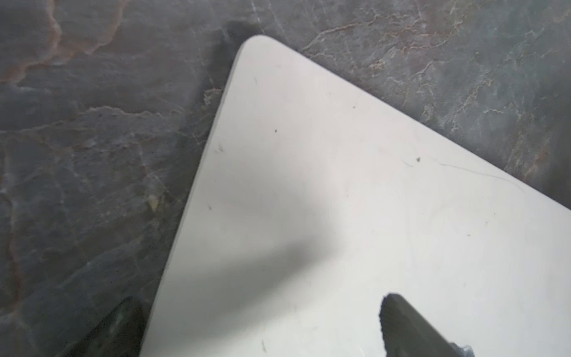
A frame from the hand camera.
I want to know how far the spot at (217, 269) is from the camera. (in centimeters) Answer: About 11 cm
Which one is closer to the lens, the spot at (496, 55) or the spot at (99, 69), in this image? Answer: The spot at (99, 69)
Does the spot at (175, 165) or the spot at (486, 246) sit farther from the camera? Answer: The spot at (486, 246)
